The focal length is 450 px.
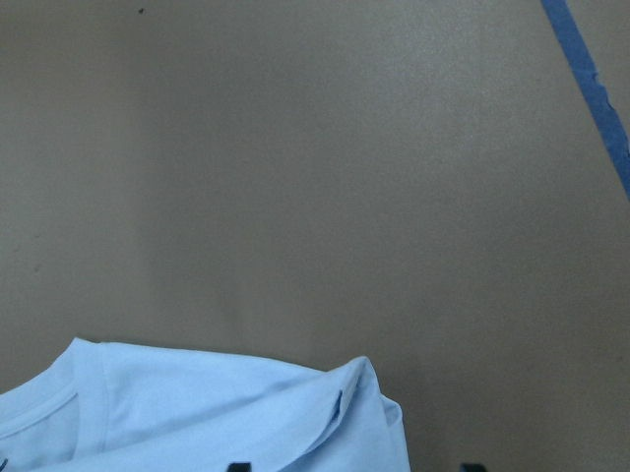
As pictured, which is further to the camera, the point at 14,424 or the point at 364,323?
the point at 14,424

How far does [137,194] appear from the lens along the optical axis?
0.887 feet

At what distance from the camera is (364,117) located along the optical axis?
0.786 feet

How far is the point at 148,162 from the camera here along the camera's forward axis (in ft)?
0.889

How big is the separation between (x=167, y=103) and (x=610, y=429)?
280 millimetres

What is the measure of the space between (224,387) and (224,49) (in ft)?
0.628

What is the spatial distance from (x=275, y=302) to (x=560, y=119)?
6.52 inches

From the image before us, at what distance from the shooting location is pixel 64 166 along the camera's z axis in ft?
0.942

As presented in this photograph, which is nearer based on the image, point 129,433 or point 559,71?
point 559,71

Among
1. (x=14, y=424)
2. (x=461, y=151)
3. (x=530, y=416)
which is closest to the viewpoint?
(x=530, y=416)

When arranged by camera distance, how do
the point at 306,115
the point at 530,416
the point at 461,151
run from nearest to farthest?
the point at 530,416, the point at 461,151, the point at 306,115

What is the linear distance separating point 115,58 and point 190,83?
0.194ft

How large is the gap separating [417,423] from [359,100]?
164 mm

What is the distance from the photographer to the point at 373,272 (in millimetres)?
228

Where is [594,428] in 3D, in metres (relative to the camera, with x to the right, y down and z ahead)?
(0.119, 0.083, 0.194)

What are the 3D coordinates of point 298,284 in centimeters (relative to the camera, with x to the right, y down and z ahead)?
(-0.9, 2.6, 23.7)

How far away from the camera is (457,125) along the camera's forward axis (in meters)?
0.226

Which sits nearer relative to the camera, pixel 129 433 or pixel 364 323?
pixel 364 323

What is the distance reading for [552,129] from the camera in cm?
21.4

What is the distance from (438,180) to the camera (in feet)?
0.739

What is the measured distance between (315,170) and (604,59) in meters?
0.147

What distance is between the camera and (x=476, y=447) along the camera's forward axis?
0.205m

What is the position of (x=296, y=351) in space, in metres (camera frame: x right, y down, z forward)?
(-0.010, 0.060, 0.233)
